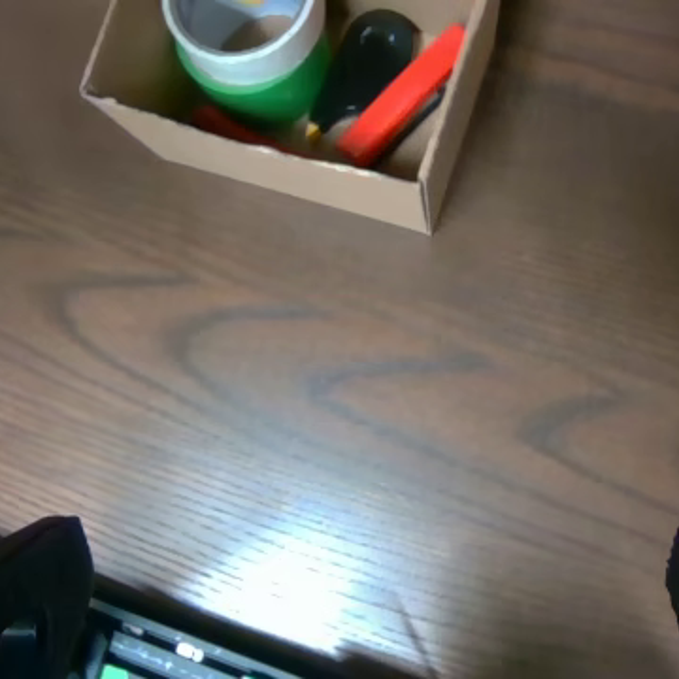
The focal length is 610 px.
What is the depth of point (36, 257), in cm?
42.0
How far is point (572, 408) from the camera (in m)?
0.36
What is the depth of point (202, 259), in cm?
40.5
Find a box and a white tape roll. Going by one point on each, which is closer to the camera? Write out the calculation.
Box: at (140, 87), depth ≈ 36.1 cm
White tape roll: at (278, 53), depth ≈ 31.9 cm
Compare the depths: 31.9 < 36.1
Answer: white tape roll
